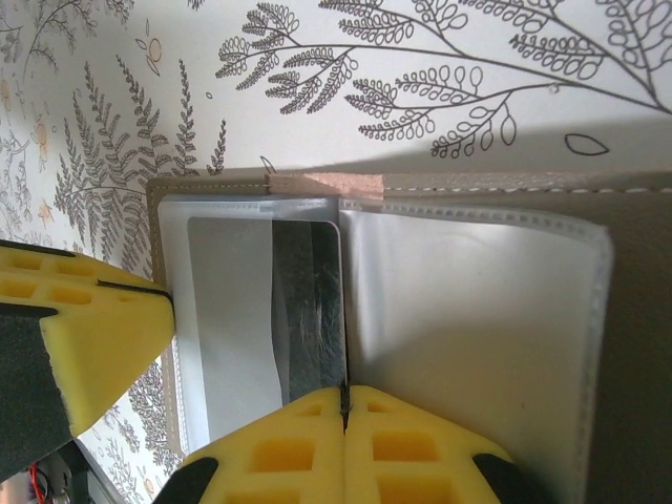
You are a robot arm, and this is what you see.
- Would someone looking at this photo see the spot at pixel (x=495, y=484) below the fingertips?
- Yes.
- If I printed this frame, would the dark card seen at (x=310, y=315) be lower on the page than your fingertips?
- No.
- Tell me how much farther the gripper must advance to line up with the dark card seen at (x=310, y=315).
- Approximately 0.015 metres.
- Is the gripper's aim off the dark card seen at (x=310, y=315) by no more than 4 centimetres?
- Yes.
